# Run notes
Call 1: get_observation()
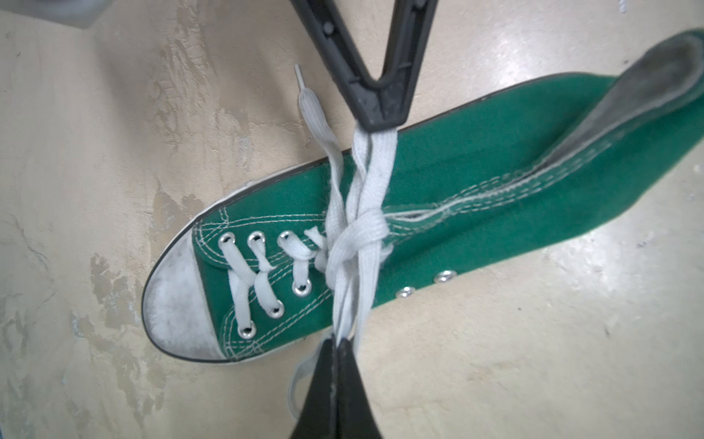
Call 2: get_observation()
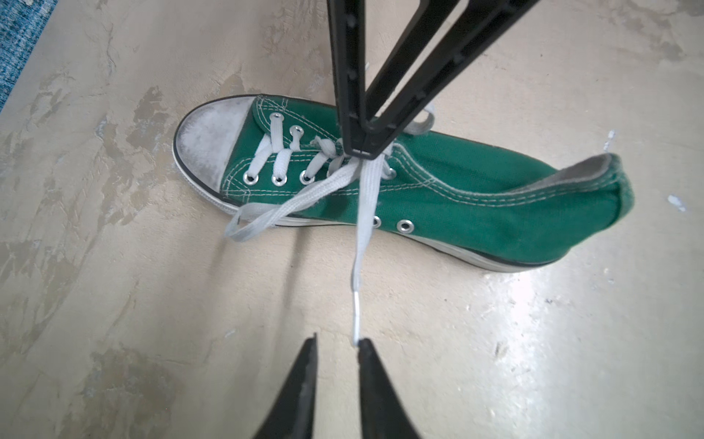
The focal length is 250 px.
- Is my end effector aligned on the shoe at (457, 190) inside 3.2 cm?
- No
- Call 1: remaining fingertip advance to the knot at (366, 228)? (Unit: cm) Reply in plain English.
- Approximately 1.6 cm.
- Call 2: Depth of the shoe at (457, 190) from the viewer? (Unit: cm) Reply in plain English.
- Maybe 13.0 cm.
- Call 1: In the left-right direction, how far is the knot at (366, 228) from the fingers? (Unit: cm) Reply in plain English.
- Maybe 1.1 cm right.
